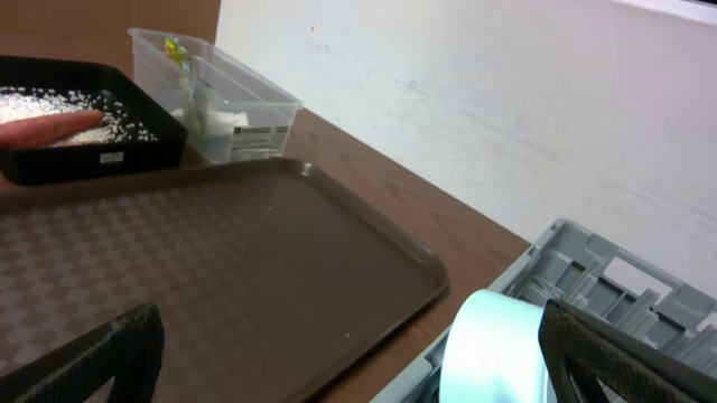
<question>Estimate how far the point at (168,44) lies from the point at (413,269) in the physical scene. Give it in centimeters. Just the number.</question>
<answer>44.3</answer>
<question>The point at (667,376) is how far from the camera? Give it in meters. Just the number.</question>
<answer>0.062</answer>
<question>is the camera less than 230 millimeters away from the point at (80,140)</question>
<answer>no</answer>
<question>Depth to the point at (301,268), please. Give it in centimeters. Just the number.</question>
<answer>37.0</answer>
